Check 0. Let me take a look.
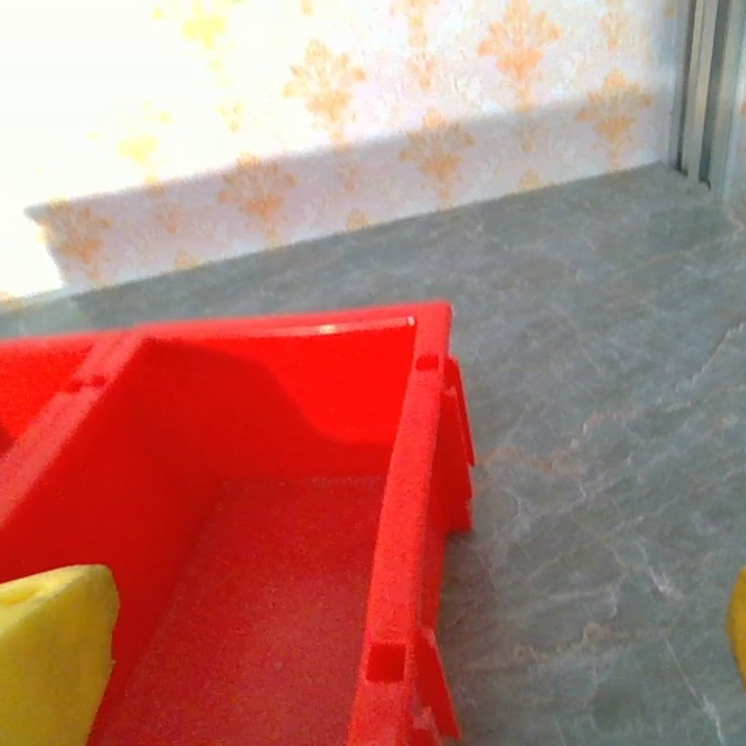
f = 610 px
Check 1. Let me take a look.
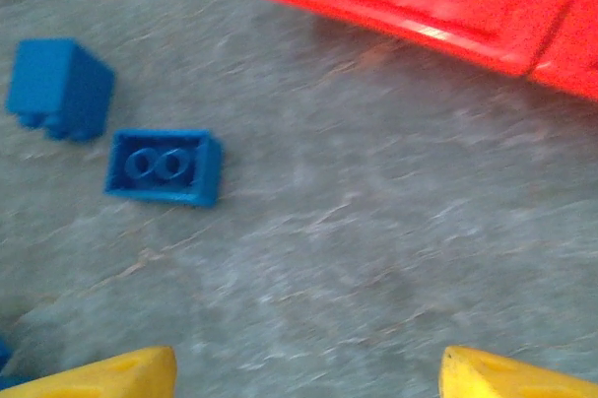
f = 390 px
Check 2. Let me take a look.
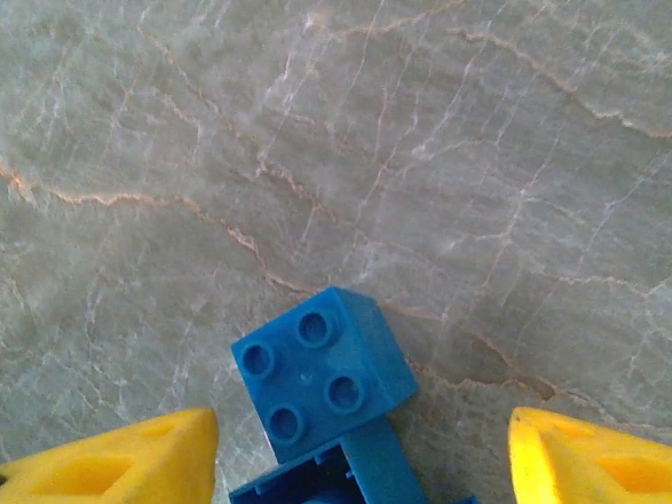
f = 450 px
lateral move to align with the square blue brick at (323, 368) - Left by 9 mm.
